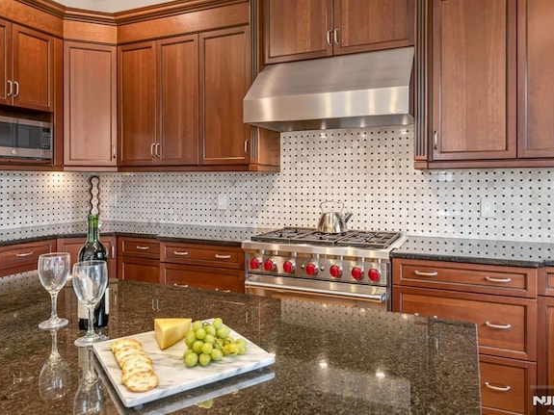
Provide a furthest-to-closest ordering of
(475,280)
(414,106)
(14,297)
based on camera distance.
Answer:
(414,106), (475,280), (14,297)

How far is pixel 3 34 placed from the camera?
10.2ft

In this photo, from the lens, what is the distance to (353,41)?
2808 mm

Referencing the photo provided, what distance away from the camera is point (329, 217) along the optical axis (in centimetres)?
295

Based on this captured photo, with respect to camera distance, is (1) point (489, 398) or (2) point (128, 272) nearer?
(1) point (489, 398)

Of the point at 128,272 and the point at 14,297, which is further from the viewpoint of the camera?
the point at 128,272

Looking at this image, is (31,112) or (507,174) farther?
(31,112)

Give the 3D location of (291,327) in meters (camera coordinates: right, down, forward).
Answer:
(0.04, 0.31, 1.15)

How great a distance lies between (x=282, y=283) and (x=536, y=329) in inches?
52.6

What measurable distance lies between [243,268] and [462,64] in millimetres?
1799

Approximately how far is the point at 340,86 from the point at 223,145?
1016mm

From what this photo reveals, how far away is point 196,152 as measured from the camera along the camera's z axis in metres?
3.35

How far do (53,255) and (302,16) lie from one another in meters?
2.41

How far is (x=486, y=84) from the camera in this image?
2466 mm

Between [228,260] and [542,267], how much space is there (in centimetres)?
180

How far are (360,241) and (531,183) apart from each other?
3.68 ft

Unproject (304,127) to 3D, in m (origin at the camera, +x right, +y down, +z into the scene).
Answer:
(0.20, -0.58, 3.18)

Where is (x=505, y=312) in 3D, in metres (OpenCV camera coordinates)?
(1.14, 0.52, 2.19)

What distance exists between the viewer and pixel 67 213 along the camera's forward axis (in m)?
4.06

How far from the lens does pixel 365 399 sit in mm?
768

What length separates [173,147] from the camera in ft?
11.3

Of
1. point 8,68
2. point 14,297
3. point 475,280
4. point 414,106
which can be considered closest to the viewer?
point 14,297

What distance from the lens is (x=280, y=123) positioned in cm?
303
